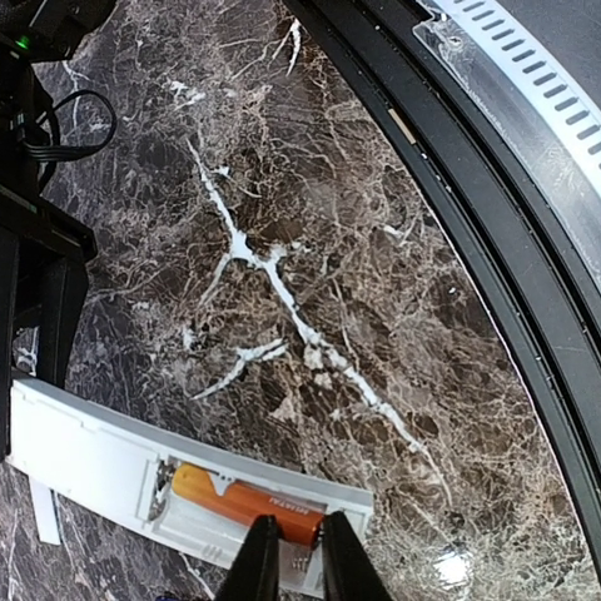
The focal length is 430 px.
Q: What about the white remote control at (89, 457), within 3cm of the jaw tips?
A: No.
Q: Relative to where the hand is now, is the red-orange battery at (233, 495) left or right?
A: left
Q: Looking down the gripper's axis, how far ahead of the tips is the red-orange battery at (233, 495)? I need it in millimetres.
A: 10
